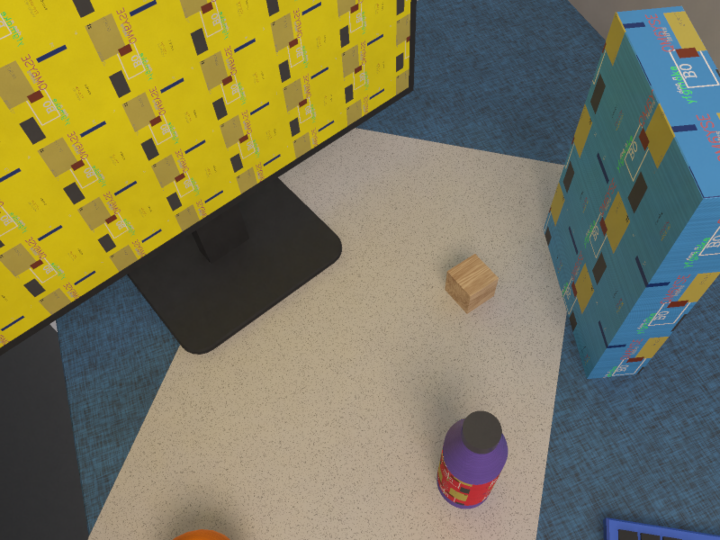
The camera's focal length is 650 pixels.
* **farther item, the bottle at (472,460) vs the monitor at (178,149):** monitor
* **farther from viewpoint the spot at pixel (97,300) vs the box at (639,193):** spot at pixel (97,300)
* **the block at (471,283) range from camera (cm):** 69.2
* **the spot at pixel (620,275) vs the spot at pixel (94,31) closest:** spot at pixel (94,31)
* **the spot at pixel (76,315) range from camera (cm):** 73.9
